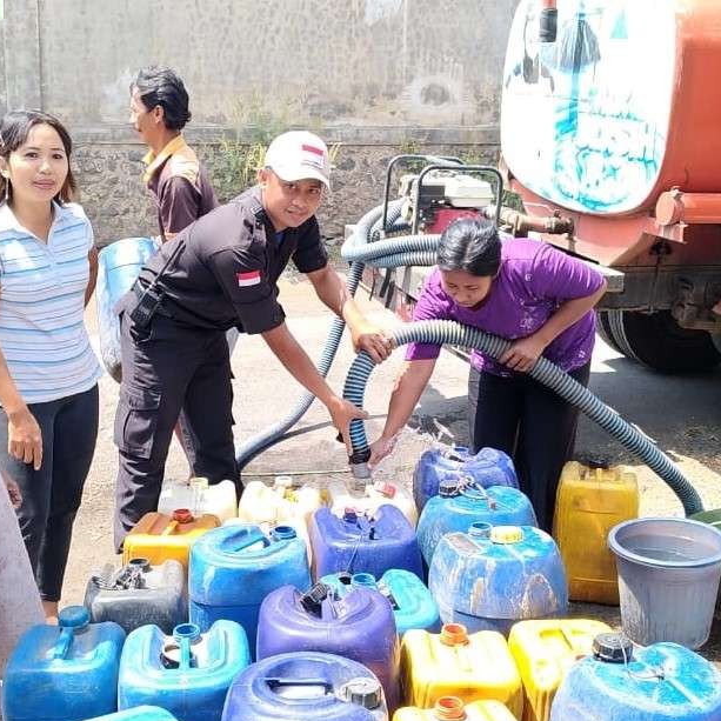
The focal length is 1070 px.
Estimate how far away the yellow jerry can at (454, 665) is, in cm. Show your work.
Opposite edges: (400, 665), (521, 678)
Actual span ≈ 30.2 cm
Span in pixels = √((521 − 400)² + (678 − 665)²) = 122 px
Depth = focal length × actual span / span in pixels = 1070 × 30.2 / 122 = 264.9 cm
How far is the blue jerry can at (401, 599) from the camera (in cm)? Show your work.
Opposite edges: (340, 572), (436, 631)
Actual span ≈ 30.9 cm
Span in pixels = √((436 − 340)² + (631 − 572)²) = 113 px
Depth = focal length × actual span / span in pixels = 1070 × 30.9 / 113 = 292.6 cm
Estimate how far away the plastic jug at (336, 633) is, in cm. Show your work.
Opposite edges: (259, 609), (399, 660)
Actual span ≈ 36.1 cm
Span in pixels = √((399 − 259)² + (660 − 609)²) = 149 px
Depth = focal length × actual span / span in pixels = 1070 × 36.1 / 149 = 259.2 cm
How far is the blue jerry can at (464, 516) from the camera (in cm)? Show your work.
Opposite edges: (415, 534), (526, 496)
Actual span ≈ 37.9 cm
Span in pixels = √((526 − 415)² + (534 − 496)²) = 117 px
Depth = focal length × actual span / span in pixels = 1070 × 37.9 / 117 = 346.6 cm
